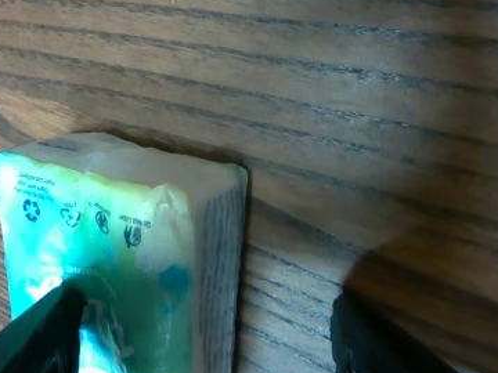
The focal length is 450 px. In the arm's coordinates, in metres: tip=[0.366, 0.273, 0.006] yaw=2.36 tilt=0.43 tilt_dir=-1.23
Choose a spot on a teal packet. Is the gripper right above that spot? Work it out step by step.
Teal packet: at (122, 212)
Going straight down, the gripper lands at: (217, 312)
Gap right in the picture ≈ -0.013 m
Gap up in the picture ≈ 0.025 m
Picture right, in the arm's axes = (cos(yaw), sin(yaw)) = (cos(2.36), sin(2.36)) = (-0.710, 0.704)
Picture up, in the arm's axes = (-sin(yaw), cos(yaw)) = (-0.704, -0.710)
Move = gap right · picture right + gap up · picture up = -0.013 · (-0.710, 0.704) + 0.025 · (-0.704, -0.710) = (-0.008, -0.027) m
New position = tip + move = (0.366, 0.273) + (-0.008, -0.027) = (0.358, 0.246) m
Distance to move = √((-0.008)² + (-0.027)²) = 0.028 m
Lined up (within 0.02 m)? 0.028 ≥ 0.02, so no
